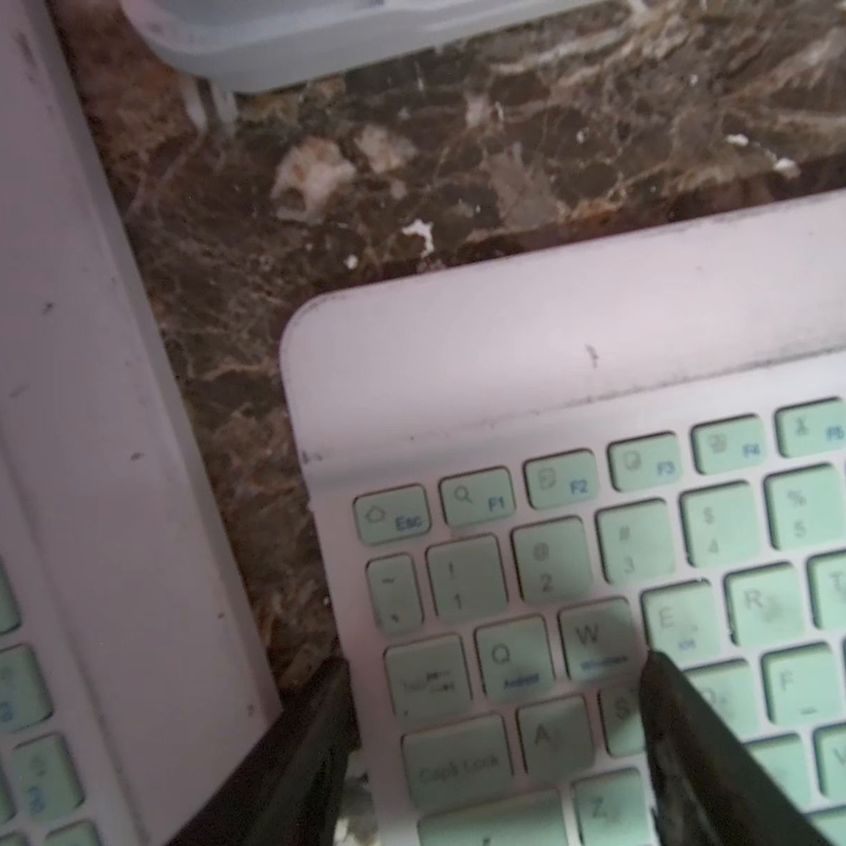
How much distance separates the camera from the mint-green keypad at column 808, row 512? 88 millimeters.
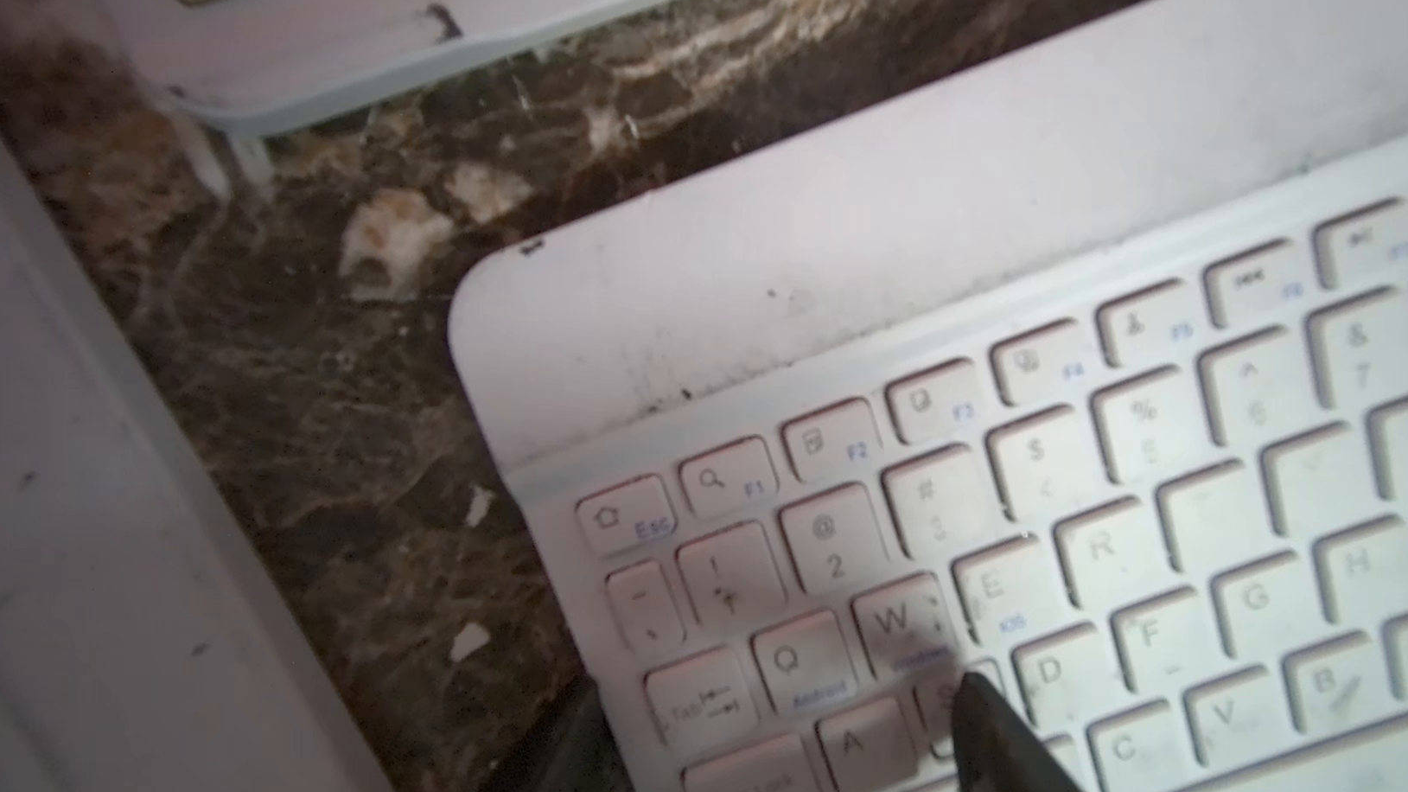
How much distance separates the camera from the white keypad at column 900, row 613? 90 millimeters.
